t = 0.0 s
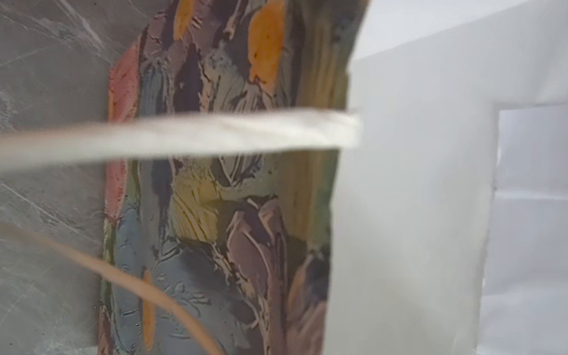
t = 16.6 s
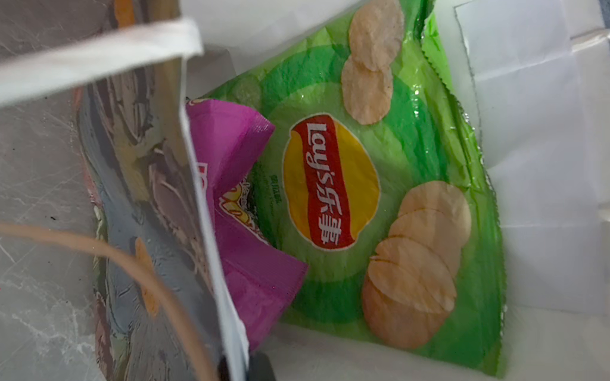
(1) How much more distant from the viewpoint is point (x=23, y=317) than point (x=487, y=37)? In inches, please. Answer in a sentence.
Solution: The distance from the camera to point (x=23, y=317) exceeds that to point (x=487, y=37) by 3.1 inches.
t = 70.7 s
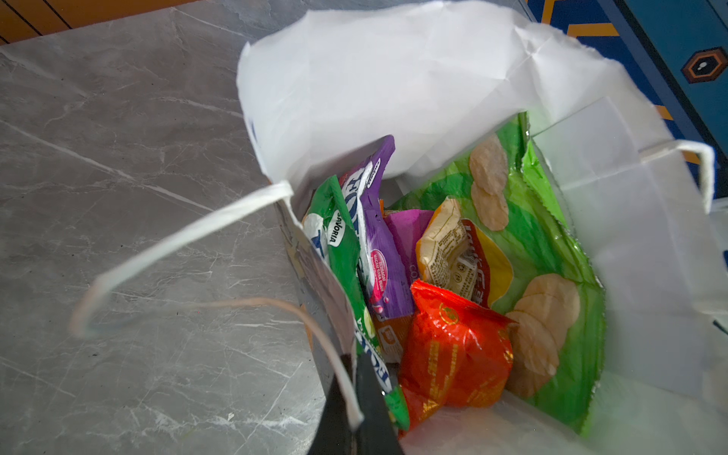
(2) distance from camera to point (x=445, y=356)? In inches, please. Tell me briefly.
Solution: Point (x=445, y=356) has a depth from the camera of 5.8 inches.
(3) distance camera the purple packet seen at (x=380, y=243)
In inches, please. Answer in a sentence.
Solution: The purple packet seen at (x=380, y=243) appears at a camera distance of 6.9 inches.
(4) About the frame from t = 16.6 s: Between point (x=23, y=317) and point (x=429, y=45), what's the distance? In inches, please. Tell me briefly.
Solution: From point (x=23, y=317) to point (x=429, y=45) it is 12.6 inches.
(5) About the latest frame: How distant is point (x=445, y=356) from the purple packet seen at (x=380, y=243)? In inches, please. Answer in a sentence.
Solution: The distance separating the purple packet seen at (x=380, y=243) and point (x=445, y=356) is roughly 2.9 inches.
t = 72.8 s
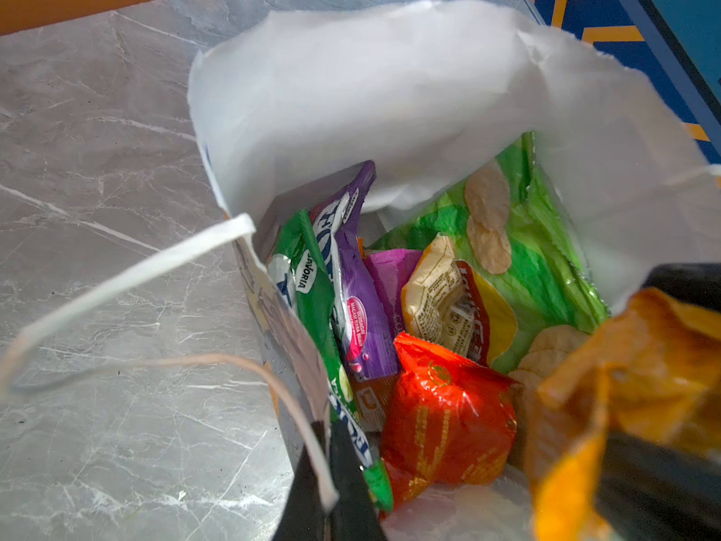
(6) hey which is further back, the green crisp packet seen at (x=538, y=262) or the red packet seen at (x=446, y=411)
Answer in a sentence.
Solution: When the green crisp packet seen at (x=538, y=262) and the red packet seen at (x=446, y=411) are compared by camera distance, the farther is the green crisp packet.
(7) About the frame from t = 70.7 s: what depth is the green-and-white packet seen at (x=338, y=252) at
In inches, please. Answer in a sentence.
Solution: The camera sees the green-and-white packet seen at (x=338, y=252) at a depth of 5.8 inches.
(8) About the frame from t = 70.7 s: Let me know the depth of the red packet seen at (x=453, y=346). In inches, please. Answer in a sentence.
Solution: The estimated depth of the red packet seen at (x=453, y=346) from the camera is 5.8 inches.
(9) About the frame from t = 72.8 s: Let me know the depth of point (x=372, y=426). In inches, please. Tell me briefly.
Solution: The camera is separated from point (x=372, y=426) by 6.7 inches.
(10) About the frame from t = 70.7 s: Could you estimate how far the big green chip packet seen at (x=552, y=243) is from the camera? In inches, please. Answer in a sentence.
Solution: The big green chip packet seen at (x=552, y=243) has a depth from the camera of 6.3 inches.
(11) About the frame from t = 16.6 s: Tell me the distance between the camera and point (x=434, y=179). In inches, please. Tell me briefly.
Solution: The distance between the lens and point (x=434, y=179) is 8.2 inches.
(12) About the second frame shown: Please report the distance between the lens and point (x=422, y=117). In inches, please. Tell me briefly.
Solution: The distance between the lens and point (x=422, y=117) is 8.1 inches.
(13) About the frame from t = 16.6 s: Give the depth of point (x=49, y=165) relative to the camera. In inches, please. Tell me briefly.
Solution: The range from the camera to point (x=49, y=165) is 11.5 inches.
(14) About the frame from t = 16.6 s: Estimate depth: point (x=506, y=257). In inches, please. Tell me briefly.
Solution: The distance between the lens and point (x=506, y=257) is 8.6 inches.
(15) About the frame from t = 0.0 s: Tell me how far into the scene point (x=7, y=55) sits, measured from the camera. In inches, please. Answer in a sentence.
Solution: Seen from the camera, point (x=7, y=55) lies at a depth of 11.3 inches.
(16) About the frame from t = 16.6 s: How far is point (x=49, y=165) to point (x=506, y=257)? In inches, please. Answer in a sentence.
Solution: Measured in 3D, the distance from point (x=49, y=165) to point (x=506, y=257) is 12.3 inches.
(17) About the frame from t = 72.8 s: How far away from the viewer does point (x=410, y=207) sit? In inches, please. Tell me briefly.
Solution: The image puts point (x=410, y=207) at a depth of 10.6 inches.
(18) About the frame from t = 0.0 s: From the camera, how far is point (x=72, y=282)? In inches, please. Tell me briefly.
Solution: From the lens, point (x=72, y=282) is about 11.3 inches away.
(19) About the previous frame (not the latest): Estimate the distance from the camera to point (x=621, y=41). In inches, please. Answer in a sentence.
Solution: From where the picture was taken, point (x=621, y=41) is about 18.0 inches away.
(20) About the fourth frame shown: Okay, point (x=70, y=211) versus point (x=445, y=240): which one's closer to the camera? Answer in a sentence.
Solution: Looking at point (x=70, y=211) and point (x=445, y=240), the camera sits closer to point (x=445, y=240).
